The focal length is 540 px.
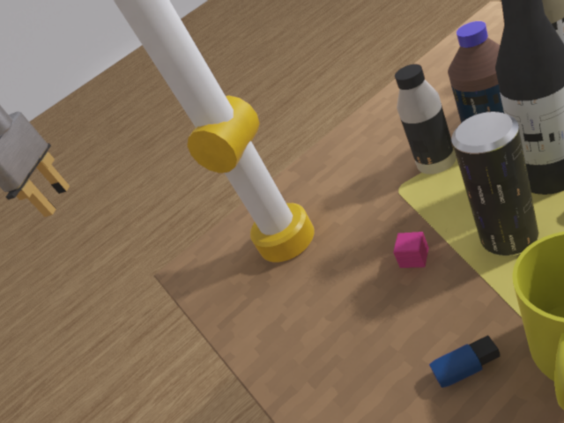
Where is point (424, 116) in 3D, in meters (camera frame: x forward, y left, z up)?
(0.587, -0.156, 0.104)

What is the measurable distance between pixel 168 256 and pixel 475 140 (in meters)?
1.76

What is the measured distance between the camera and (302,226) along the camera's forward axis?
621 millimetres

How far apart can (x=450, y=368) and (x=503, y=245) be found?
13.4 centimetres

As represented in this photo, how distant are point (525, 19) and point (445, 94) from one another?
0.31 metres

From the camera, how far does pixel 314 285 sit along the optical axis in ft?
1.92

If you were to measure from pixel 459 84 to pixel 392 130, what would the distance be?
0.16m

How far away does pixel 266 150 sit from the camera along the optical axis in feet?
7.72

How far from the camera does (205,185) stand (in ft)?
7.72

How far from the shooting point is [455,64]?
1.922 feet

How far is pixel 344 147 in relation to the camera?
29.92 inches

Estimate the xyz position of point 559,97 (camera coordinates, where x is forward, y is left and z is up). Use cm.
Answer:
(47.2, -24.5, 10.1)

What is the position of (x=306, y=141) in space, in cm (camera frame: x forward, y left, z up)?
(226.8, -10.2, 29.7)

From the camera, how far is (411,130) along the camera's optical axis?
605 mm

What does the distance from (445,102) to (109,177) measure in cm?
239.4

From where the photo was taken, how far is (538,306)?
432 mm

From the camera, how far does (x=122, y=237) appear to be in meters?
2.33

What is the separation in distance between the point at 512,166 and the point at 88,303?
6.292 feet
